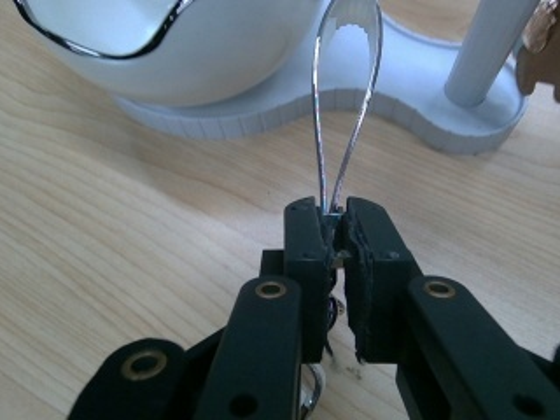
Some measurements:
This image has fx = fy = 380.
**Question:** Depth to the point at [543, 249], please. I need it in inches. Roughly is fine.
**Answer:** Close to 6in.

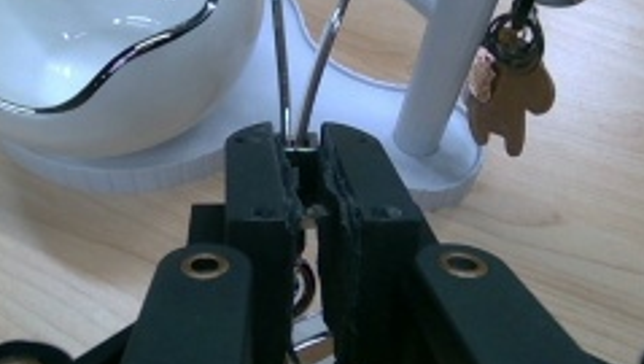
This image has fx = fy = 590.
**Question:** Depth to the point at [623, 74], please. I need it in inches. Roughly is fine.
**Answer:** Close to 12in.

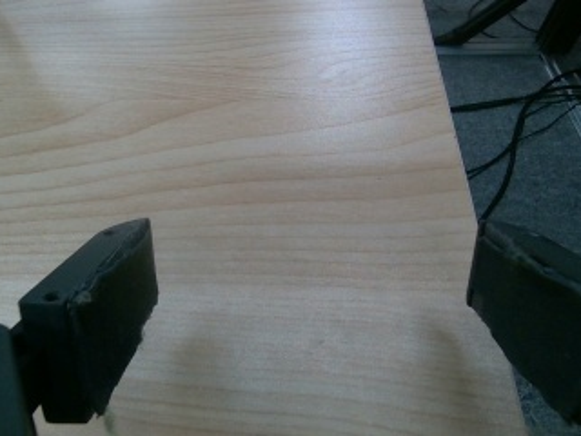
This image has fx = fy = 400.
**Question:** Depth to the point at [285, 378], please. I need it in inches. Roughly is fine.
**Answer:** Close to 4in.

